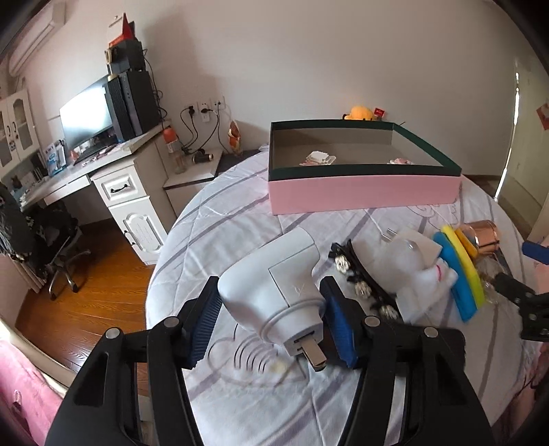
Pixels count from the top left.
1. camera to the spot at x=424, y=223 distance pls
around 8.3 inches
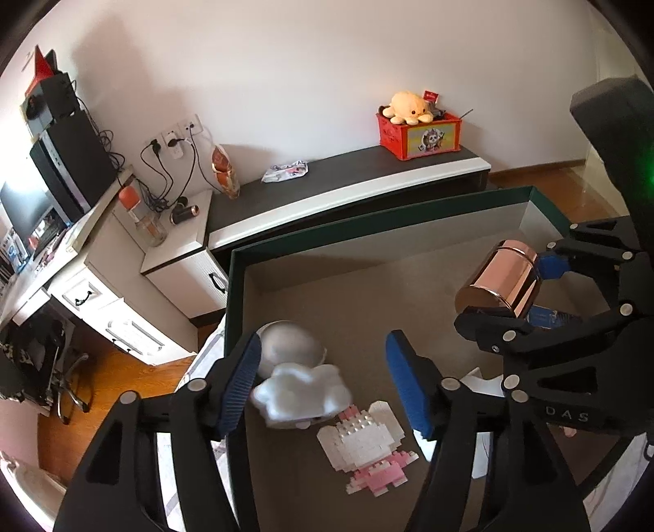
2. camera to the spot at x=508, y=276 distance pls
around 4.5 inches
